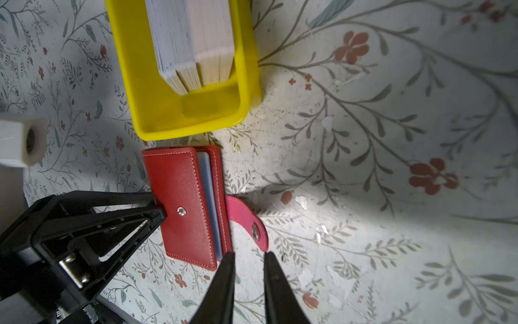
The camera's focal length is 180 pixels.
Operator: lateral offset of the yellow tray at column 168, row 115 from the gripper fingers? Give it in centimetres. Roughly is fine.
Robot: 7 centimetres to the left.
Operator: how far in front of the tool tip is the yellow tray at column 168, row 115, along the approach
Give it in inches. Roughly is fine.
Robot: Around 3 inches.
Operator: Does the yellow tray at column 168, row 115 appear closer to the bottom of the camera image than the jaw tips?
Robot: No.
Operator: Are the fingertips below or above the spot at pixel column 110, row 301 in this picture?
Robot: Above.
